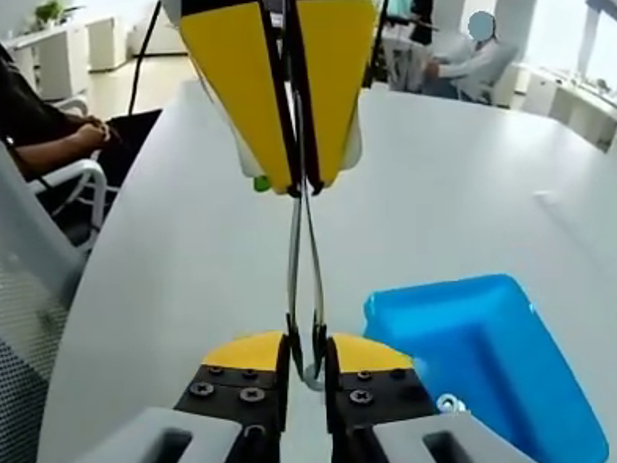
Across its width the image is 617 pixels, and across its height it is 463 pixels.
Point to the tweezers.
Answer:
(306, 258)

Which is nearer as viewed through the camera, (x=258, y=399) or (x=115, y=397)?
(x=258, y=399)

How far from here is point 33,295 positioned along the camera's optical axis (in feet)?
0.618

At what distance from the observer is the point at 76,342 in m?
0.186

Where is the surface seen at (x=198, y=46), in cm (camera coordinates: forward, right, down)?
(6.7, -2.7, -4.3)

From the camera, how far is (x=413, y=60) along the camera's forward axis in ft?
6.493

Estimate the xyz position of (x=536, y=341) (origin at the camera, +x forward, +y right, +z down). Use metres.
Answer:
(0.182, 0.155, 0.082)

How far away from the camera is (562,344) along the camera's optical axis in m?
0.224

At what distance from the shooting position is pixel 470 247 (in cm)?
32.2

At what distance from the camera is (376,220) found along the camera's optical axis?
1.122 feet

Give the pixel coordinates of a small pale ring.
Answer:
[446, 401]

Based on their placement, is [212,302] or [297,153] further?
[212,302]

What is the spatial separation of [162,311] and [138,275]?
0.142ft

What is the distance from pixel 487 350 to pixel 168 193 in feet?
1.106

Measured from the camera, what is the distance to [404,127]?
22.17 inches

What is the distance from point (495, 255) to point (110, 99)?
10.328ft

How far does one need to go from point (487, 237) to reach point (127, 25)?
4.718 metres

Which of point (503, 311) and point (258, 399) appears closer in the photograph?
point (258, 399)

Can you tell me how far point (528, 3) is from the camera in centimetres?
279.2
